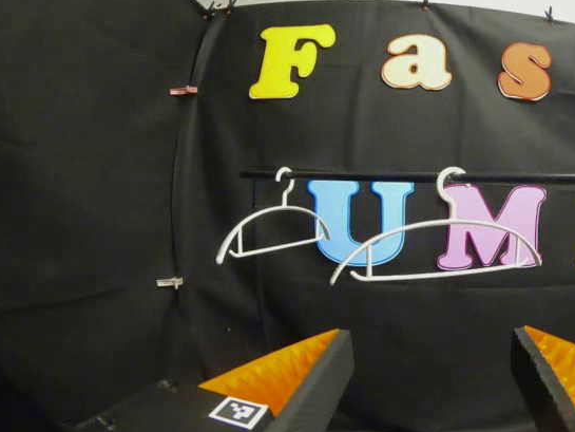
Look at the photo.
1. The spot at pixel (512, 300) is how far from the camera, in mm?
853 millimetres
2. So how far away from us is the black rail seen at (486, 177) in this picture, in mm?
436 millimetres
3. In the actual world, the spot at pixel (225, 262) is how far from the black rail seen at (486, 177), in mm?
951 millimetres
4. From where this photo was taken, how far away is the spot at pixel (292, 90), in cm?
110.0 centimetres
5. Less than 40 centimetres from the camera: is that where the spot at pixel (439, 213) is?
nope
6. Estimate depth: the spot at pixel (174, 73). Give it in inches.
44.3 inches
